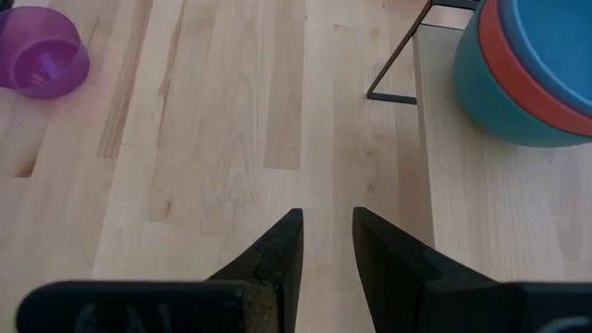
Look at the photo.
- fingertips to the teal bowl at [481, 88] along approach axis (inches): 6
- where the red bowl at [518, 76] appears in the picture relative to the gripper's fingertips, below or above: above
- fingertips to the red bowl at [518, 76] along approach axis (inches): 4
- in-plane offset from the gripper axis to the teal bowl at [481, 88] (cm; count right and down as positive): [13, -3]
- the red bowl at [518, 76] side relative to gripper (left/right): right
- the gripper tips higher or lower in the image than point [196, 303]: higher
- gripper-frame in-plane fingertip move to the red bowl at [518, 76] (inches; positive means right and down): [5, -2]
